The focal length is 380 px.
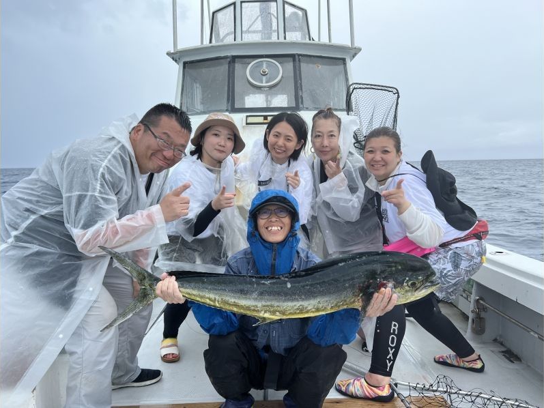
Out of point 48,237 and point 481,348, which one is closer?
point 48,237

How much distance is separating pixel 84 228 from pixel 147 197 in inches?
27.1

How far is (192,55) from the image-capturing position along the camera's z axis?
6.62 meters

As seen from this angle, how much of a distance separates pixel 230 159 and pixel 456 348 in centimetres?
254

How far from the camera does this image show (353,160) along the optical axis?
3.66 metres

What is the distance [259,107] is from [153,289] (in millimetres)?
4681

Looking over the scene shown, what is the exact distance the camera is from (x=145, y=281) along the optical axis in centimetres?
223

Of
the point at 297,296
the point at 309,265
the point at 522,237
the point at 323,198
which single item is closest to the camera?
the point at 297,296

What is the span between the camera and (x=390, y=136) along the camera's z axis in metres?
3.02

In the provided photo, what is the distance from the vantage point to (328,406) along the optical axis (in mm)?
2672

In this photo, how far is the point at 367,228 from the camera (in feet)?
11.7

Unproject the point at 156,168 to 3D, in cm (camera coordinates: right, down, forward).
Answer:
(-81, -25, 267)

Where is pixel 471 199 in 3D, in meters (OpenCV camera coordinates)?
(12.46, -0.28, 23.78)

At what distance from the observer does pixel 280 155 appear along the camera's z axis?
3.37 metres

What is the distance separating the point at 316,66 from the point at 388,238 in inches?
170

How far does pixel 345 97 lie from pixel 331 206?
3788 millimetres

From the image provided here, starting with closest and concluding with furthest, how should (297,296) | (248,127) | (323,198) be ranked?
(297,296), (323,198), (248,127)

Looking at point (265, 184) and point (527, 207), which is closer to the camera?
point (265, 184)

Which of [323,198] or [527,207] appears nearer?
[323,198]

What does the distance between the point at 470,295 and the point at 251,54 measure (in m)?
4.92

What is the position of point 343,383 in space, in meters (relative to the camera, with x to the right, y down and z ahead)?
(0.54, 1.35, 2.87)

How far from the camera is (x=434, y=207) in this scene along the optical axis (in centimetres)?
280

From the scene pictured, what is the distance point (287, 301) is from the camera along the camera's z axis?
84.1 inches
